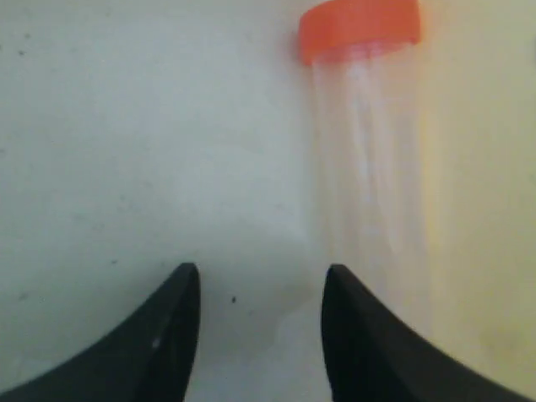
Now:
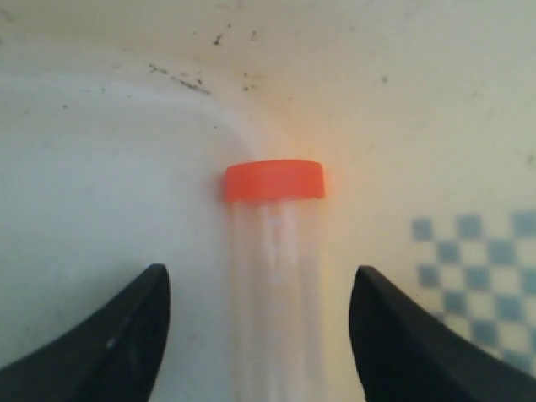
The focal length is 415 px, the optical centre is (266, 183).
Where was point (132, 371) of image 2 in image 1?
on the gripper
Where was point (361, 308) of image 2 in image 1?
on the gripper
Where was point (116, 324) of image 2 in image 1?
on the gripper
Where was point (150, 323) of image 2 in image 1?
on the gripper
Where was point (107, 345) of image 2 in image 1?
on the gripper
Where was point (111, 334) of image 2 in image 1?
on the gripper
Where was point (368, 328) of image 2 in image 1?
on the gripper
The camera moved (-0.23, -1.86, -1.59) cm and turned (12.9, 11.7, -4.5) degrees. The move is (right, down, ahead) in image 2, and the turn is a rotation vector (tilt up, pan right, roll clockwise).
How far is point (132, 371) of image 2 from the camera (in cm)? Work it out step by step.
In image 1: it moves with the camera, so can't triangulate
Depth ~ 8.6 cm
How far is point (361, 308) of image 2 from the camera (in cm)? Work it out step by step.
In image 1: it moves with the camera, so can't triangulate
Depth ~ 11.0 cm
